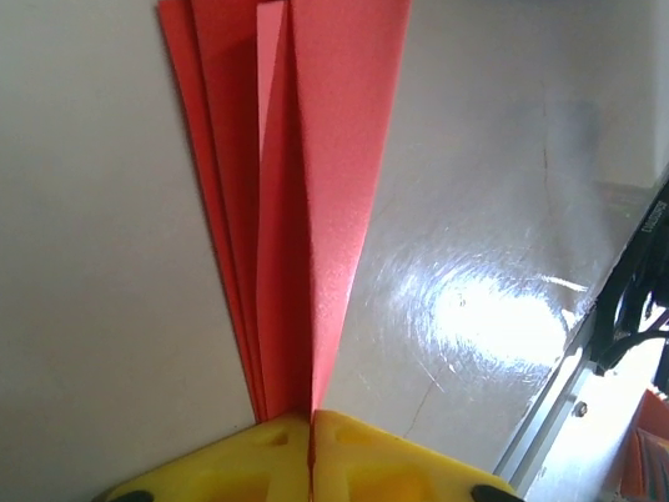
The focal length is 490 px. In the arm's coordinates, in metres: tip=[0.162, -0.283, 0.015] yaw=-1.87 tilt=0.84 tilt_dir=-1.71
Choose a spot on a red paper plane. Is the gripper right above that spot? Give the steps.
Red paper plane: at (333, 144)
Spot straight below the gripper: (301, 432)
Gap right in the picture ≈ 0.004 m
Gap up in the picture ≈ 0.055 m
Picture right, in the arm's axes = (cos(yaw), sin(yaw)) = (cos(-1.87), sin(-1.87)) = (-0.295, -0.956)
Picture up, in the arm's axes = (-sin(yaw), cos(yaw)) = (0.956, -0.295)
Move = gap right * picture right + gap up * picture up = 0.004 * (-0.295, -0.956) + 0.055 * (0.956, -0.295) = (0.051, -0.020) m
Goal = tip + move = (0.162, -0.283) + (0.051, -0.020) = (0.213, -0.303) m
Length of the move = sqrt(0.051^2 + (-0.020)^2) = 0.055 m
Lined up (within 0.02 m)? 0.055 >= 0.02, so no
